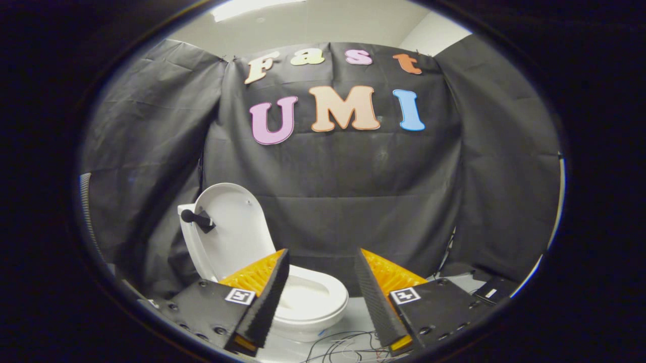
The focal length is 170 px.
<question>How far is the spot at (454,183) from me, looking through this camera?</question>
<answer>76.7 centimeters</answer>
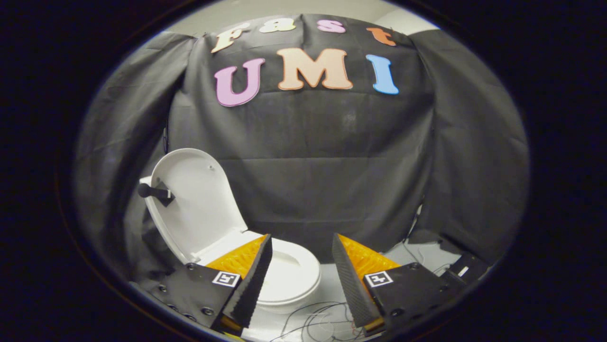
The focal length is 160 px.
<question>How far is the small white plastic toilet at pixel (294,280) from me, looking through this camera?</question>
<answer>36.4 centimeters</answer>
